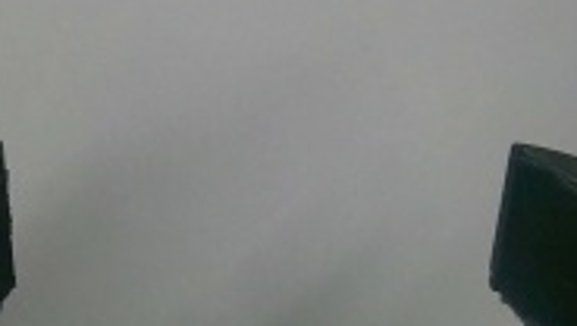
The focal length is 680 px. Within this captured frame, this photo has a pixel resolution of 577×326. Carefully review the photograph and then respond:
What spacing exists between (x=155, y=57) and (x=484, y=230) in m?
0.11

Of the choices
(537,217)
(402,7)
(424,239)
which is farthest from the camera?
(402,7)

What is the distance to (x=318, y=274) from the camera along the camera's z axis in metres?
0.18

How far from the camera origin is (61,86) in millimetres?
200

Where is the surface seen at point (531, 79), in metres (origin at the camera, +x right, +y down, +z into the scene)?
(0.077, -0.027, 0.230)

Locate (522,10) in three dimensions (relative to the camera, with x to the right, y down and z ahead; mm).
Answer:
(80, -53, 246)

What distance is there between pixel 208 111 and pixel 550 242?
12.7cm

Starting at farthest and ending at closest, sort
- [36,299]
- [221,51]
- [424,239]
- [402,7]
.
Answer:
[402,7]
[221,51]
[424,239]
[36,299]

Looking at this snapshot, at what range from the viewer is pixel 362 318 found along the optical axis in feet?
0.58

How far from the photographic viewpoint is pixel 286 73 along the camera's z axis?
0.22 meters

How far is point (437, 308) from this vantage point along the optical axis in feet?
0.60

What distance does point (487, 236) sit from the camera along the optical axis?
0.646ft

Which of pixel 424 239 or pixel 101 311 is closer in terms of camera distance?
pixel 101 311

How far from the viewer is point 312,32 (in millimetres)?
226

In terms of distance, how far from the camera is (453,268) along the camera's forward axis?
0.19 m

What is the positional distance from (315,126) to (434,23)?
62 millimetres

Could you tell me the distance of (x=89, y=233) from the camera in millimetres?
177

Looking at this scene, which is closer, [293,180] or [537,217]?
[537,217]

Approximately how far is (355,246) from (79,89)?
0.305 feet

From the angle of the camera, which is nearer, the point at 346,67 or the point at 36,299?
the point at 36,299

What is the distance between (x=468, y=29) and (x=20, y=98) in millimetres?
149

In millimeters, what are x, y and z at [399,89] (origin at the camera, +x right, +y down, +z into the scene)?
(34, -23, 219)

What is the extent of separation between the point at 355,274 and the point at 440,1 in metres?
0.11
